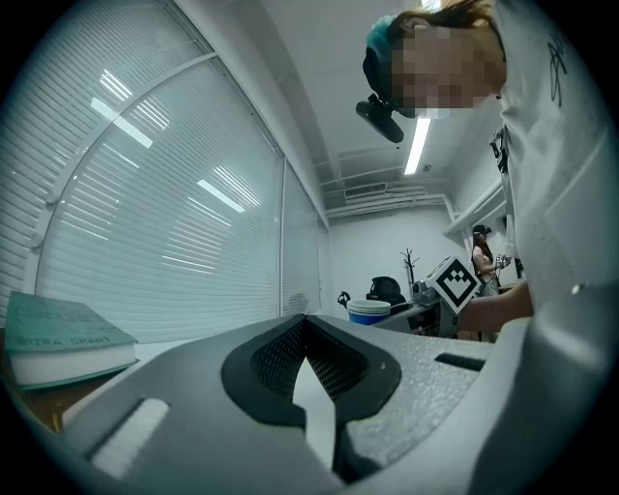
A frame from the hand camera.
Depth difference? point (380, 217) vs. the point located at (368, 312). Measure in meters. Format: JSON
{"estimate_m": 3.09}
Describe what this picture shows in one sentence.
A fisheye view from a gripper with black ribbed fingers shows a white room with blinds-covered glass panels on the left, a green book, a person with a blurred face leaning in on the right, and another person in the background.
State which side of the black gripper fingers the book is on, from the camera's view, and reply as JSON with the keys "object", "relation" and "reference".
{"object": "book", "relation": "to the left of", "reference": "black gripper fingers"}
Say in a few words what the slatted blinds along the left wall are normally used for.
Blocking light and giving privacy
